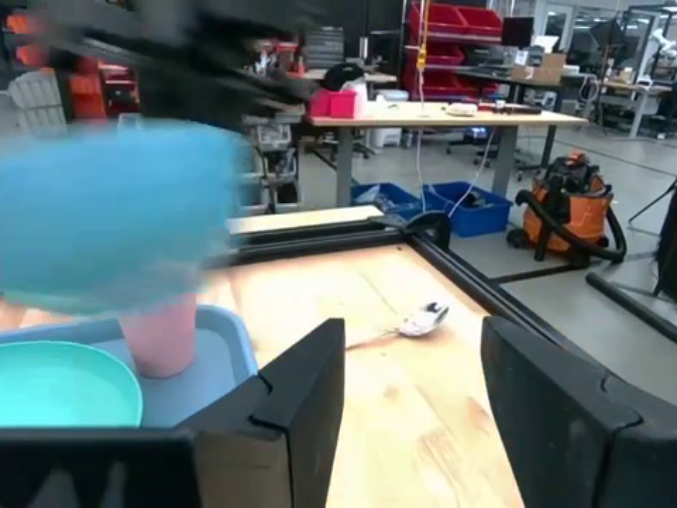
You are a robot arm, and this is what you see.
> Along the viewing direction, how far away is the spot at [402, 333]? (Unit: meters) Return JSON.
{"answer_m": 0.540}
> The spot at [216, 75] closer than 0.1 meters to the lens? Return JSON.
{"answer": false}
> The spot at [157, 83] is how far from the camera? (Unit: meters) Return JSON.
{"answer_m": 0.285}
